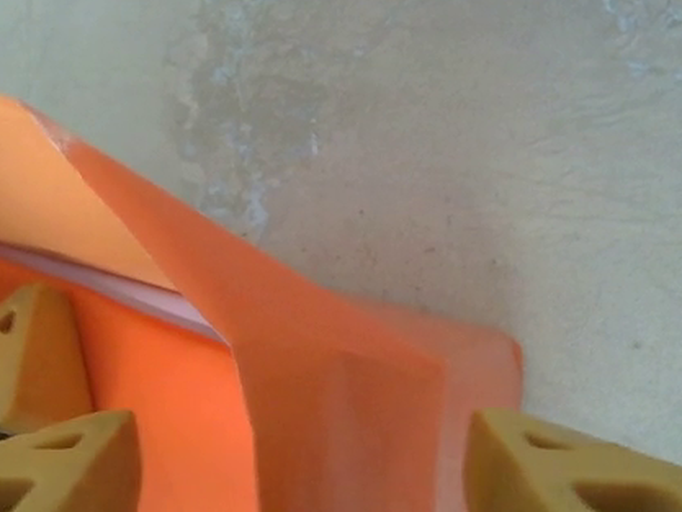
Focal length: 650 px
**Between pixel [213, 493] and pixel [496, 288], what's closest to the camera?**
Pixel [213, 493]

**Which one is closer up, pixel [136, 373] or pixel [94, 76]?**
Pixel [136, 373]

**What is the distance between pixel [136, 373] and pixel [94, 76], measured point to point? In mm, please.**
Approximately 249 millimeters

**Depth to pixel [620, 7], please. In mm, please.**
Approximately 251 millimeters

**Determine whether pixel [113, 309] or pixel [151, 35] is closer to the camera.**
Pixel [113, 309]

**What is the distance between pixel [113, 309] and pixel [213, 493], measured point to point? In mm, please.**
Approximately 48 millimeters

